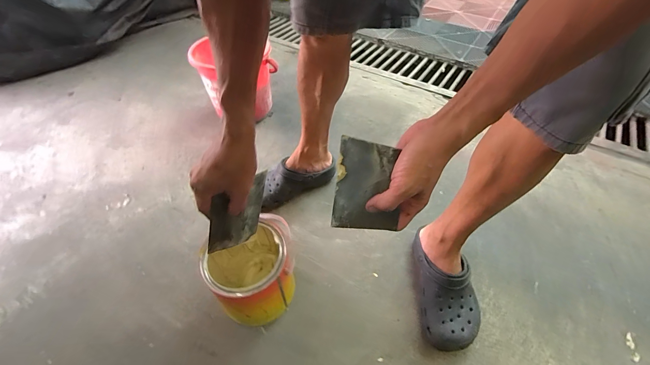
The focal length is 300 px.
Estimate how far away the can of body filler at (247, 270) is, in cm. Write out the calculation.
Edge pixels: (262, 213), (262, 325)
Actual size ≈ 22.5 cm
Size in the image = 325 - 213 = 112 px
Depth = focal length · actual size / size in the image = 300 · 22.5 / 112 = 60.3 cm
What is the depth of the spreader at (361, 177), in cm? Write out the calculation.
Edge pixels: (364, 140), (364, 229)
Actual size ≈ 11.4 cm
Size in the image = 229 - 140 = 89 px
Depth = focal length · actual size / size in the image = 300 · 11.4 / 89 = 38.4 cm
